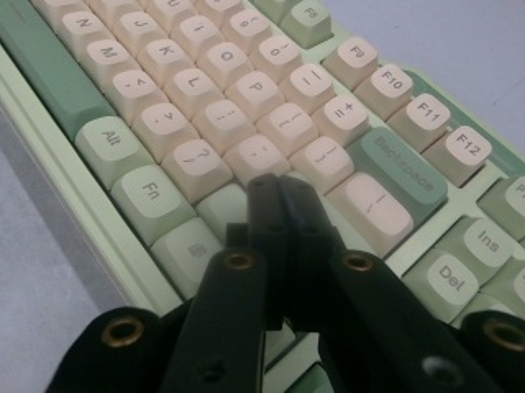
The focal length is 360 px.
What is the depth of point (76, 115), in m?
0.117
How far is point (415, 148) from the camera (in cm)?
13.6
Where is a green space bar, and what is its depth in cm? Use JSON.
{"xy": [68, 92], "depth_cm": 12.1}
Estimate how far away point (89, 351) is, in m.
0.055
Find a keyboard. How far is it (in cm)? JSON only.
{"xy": [171, 97], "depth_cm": 13.1}
